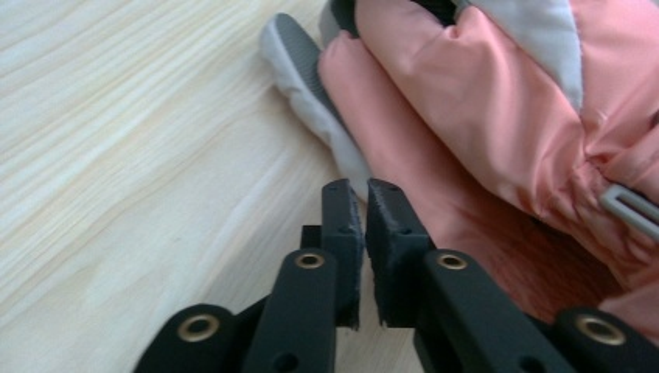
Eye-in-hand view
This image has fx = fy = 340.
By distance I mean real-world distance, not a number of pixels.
Question: How far apart, point to point, are the point at (364,139) and the point at (184,87)?
Answer: 0.095 meters.

Question: is the point at (586,212) closer than 0.064 meters to the camera
Answer: No.

Question: Find the depth of the point at (55,62).
Answer: 0.158 meters.

